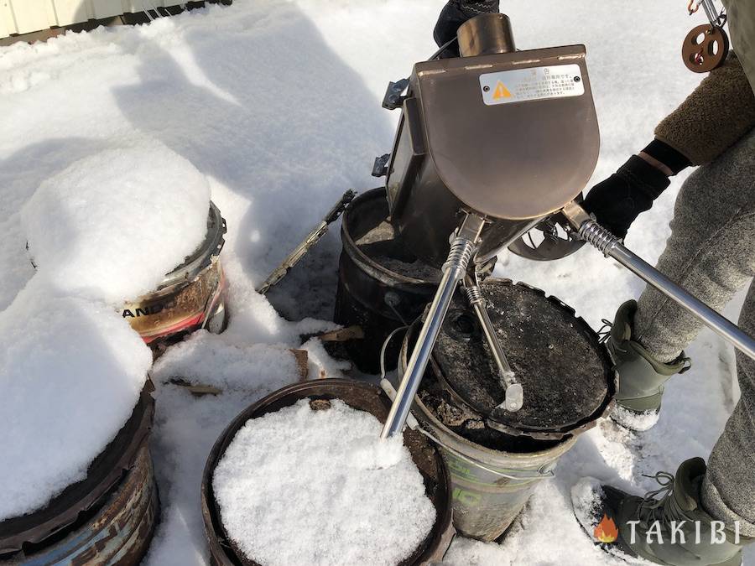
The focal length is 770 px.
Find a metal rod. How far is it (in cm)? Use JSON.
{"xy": [434, 321], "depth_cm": 98.4}
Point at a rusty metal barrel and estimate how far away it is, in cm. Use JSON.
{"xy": [479, 397], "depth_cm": 113.0}
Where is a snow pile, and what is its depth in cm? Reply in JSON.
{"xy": [117, 220], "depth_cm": 121.2}
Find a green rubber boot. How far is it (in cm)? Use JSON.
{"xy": [638, 374], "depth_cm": 145.3}
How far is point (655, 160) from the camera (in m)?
1.241
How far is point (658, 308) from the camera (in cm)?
135.2
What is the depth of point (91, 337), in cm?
105.3
